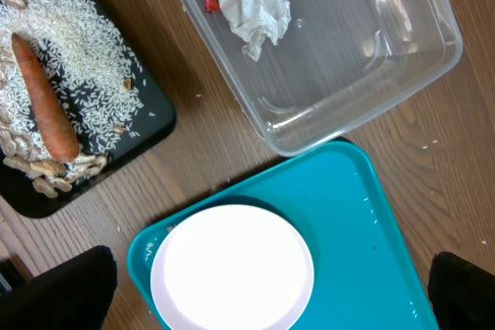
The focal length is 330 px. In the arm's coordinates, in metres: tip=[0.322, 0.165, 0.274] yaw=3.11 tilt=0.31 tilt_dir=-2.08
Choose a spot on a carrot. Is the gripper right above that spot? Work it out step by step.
Carrot: pixel (55, 126)
Where the gripper would land: (236, 134)
Error right in the picture ≈ -0.173 m
Error up in the picture ≈ 0.014 m
Picture right, in the arm's axes = (cos(yaw), sin(yaw)) = (cos(3.11), sin(3.11)) = (-1.000, 0.032)
Picture up, in the arm's axes = (-sin(yaw), cos(yaw)) = (-0.032, -1.000)
Move = error right * picture right + error up * picture up = -0.173 * (-1.000, 0.032) + 0.014 * (-0.032, -1.000) = (0.173, -0.020) m
Goal = tip + move = (0.322, 0.165) + (0.173, -0.020) = (0.495, 0.145) m
Distance to move = sqrt(0.173^2 + (-0.020)^2) = 0.174 m
Lined up (within 0.02 m)? 0.174 >= 0.02, so no
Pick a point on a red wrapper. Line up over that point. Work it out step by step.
Red wrapper: pixel (213, 8)
Where the gripper would land: (236, 134)
Error right in the picture ≈ -0.022 m
Error up in the picture ≈ 0.127 m
Picture right, in the arm's axes = (cos(yaw), sin(yaw)) = (cos(3.11), sin(3.11)) = (-1.000, 0.032)
Picture up, in the arm's axes = (-sin(yaw), cos(yaw)) = (-0.032, -1.000)
Move = error right * picture right + error up * picture up = -0.022 * (-1.000, 0.032) + 0.127 * (-0.032, -1.000) = (0.018, -0.128) m
Goal = tip + move = (0.322, 0.165) + (0.018, -0.128) = (0.340, 0.037) m
Distance to move = sqrt(0.018^2 + (-0.128)^2) = 0.129 m
Already lined up (within 0.02 m)? 0.129 >= 0.02, so no
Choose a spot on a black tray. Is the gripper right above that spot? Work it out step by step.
Black tray: pixel (30, 203)
Where the gripper would land: (236, 134)
Error right in the picture ≈ -0.212 m
Error up in the picture ≈ -0.068 m
Picture right, in the arm's axes = (cos(yaw), sin(yaw)) = (cos(3.11), sin(3.11)) = (-1.000, 0.032)
Picture up, in the arm's axes = (-sin(yaw), cos(yaw)) = (-0.032, -1.000)
Move = error right * picture right + error up * picture up = -0.212 * (-1.000, 0.032) + (-0.068) * (-0.032, -1.000) = (0.214, 0.061) m
Goal = tip + move = (0.322, 0.165) + (0.214, 0.061) = (0.536, 0.226) m
Distance to move = sqrt(0.214^2 + 0.061^2) = 0.223 m
Lined up (within 0.02 m)? 0.223 >= 0.02, so no
